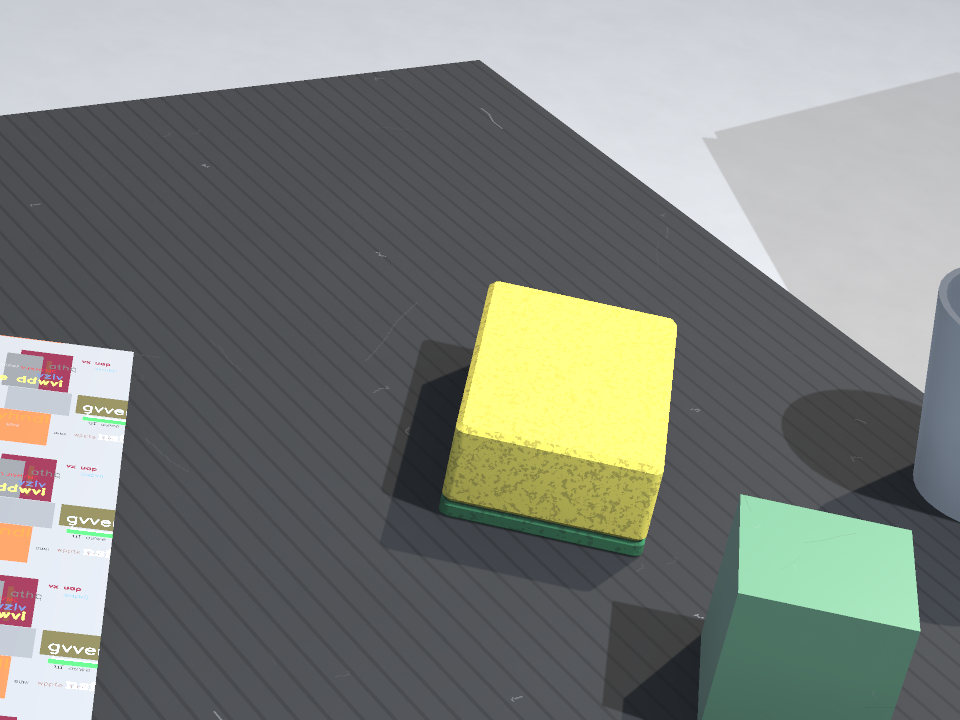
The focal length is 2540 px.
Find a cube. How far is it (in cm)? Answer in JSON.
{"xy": [808, 617], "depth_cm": 78.1}
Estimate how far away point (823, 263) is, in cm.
278.9
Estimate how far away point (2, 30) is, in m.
2.920
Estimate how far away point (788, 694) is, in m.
0.796
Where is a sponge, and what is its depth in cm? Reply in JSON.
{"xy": [563, 420], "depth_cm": 88.8}
